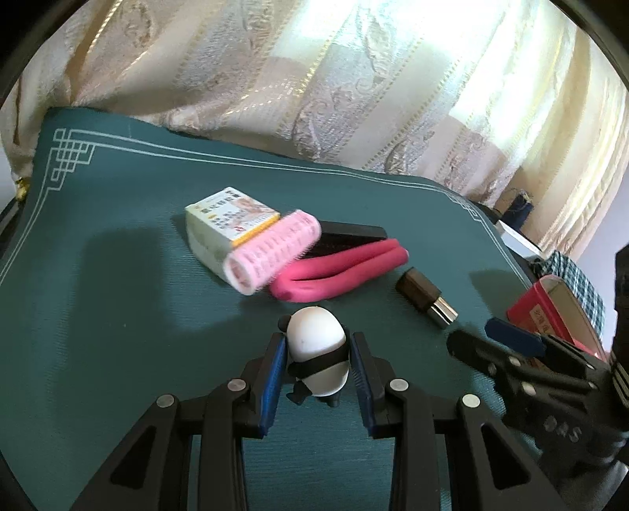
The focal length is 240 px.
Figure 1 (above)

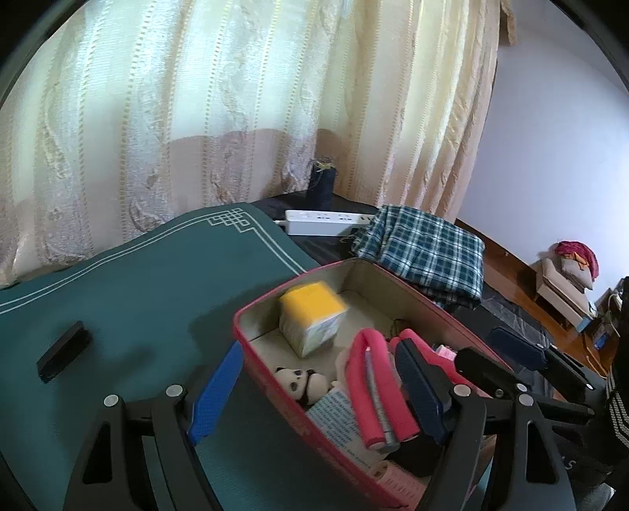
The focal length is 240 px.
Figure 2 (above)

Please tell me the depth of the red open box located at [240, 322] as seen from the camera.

Somewhere near 20.4cm.

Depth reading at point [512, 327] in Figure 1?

I'd estimate 14.5cm.

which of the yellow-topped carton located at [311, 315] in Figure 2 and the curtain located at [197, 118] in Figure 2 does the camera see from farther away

The curtain, I'd say.

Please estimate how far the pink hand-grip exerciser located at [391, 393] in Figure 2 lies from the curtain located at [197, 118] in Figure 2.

My estimate is 45.4cm.

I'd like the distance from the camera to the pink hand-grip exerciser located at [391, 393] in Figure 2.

The camera is 15.4cm from the pink hand-grip exerciser located at [391, 393] in Figure 2.

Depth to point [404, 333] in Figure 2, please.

Point [404, 333] in Figure 2 sits about 22.9cm away.

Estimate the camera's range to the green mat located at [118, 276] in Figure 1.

14.0cm from the camera.

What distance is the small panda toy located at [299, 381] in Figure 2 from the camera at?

Maybe 18.6cm.

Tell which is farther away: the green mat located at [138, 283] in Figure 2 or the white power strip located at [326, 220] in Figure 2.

The white power strip lies farther out.

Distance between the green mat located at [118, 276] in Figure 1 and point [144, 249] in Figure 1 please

Around 3.4cm, point to point.

